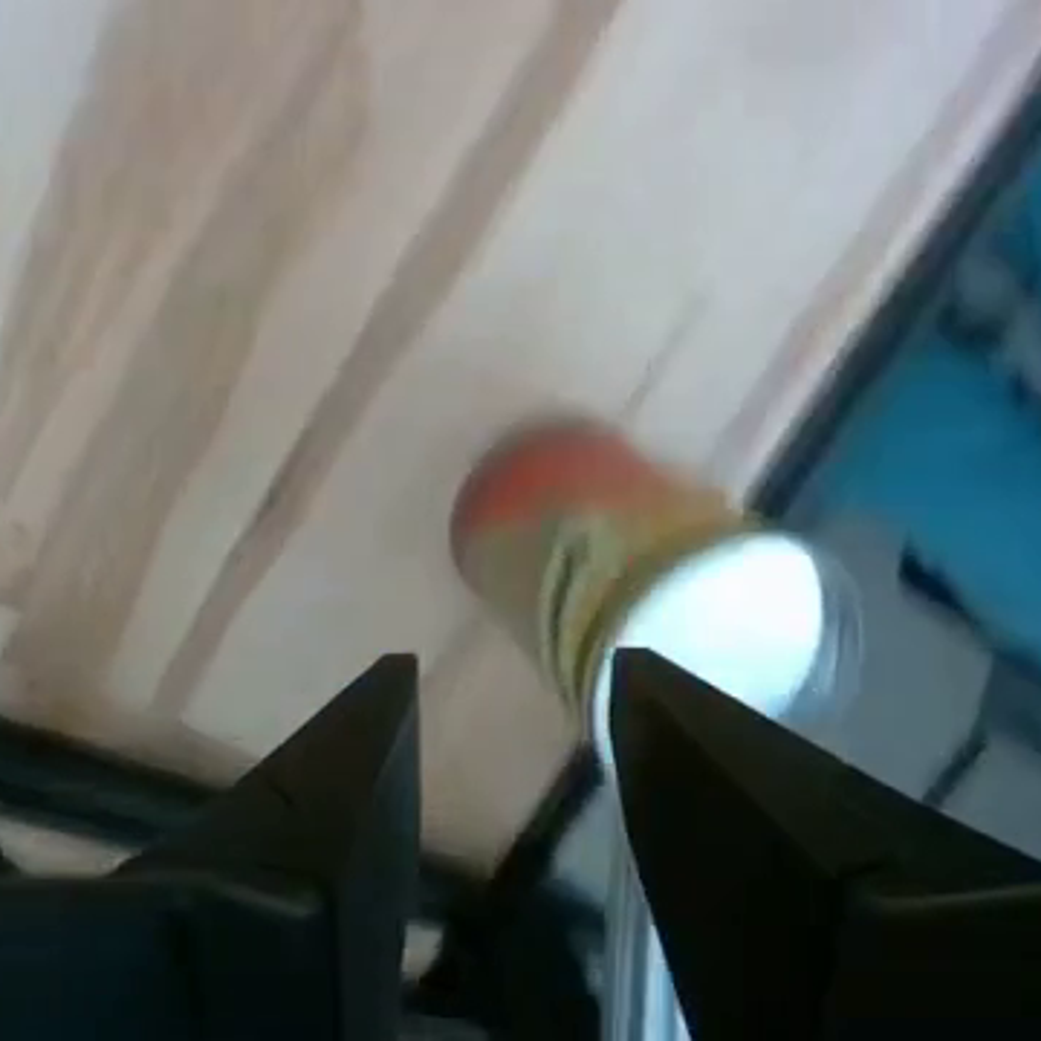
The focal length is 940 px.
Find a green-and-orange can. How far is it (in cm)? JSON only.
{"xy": [614, 559], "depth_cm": 21.0}
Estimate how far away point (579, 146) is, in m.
0.256
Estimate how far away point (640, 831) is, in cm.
9.4
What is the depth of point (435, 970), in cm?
33.2
